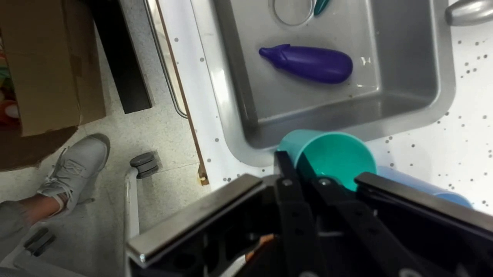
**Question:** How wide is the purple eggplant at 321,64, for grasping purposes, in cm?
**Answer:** 2.6cm.

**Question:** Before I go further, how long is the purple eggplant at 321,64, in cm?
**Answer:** 8.2cm.

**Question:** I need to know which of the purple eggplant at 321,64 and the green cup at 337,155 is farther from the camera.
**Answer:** The purple eggplant.

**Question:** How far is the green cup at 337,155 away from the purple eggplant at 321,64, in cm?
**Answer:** 9.9cm.

